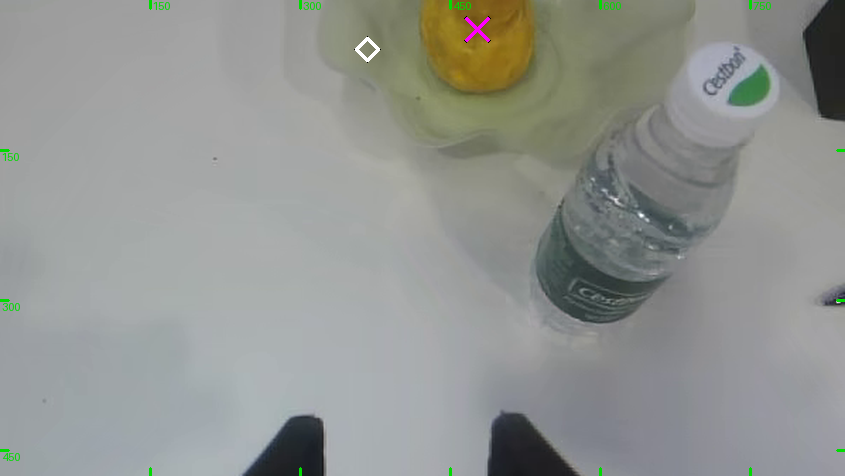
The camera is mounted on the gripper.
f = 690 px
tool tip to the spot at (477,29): 320 millimetres
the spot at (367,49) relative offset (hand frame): 20 millimetres to the left, 52 millimetres up, 335 millimetres forward
